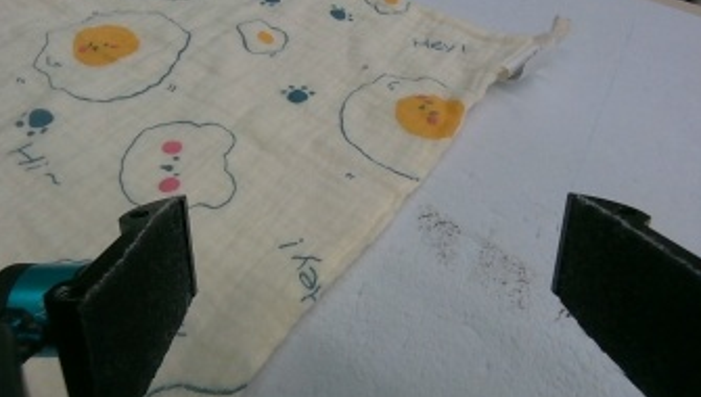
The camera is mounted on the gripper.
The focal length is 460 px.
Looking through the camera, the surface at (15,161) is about 7.1 inches away.
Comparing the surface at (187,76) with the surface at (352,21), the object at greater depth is the surface at (352,21).
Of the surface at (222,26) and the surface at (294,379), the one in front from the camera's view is the surface at (294,379).
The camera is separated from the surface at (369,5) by 11.7 inches.
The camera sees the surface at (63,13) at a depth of 10.1 inches.
